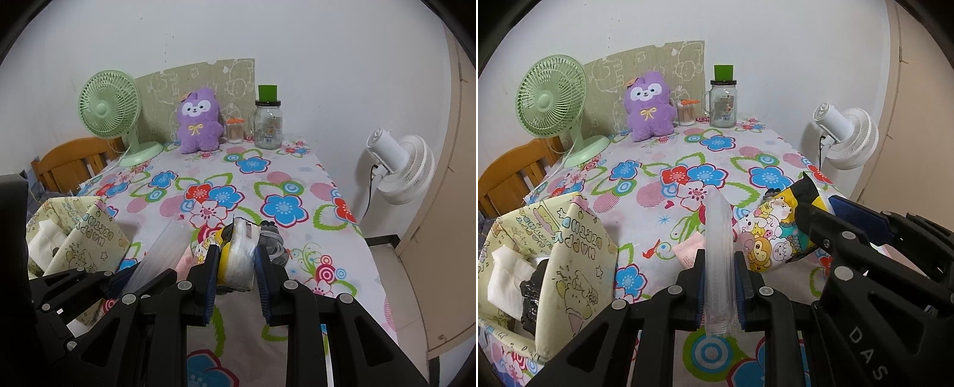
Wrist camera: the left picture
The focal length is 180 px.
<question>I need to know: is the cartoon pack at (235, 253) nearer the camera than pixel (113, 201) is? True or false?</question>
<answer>True</answer>
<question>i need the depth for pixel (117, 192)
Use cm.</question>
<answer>Approximately 39.3 centimetres</answer>
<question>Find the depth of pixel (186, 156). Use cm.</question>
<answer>Approximately 51.2 centimetres</answer>
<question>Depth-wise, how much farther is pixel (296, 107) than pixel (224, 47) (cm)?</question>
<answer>Approximately 11.8 centimetres</answer>
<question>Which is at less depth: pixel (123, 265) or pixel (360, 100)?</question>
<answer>Pixel (123, 265)</answer>
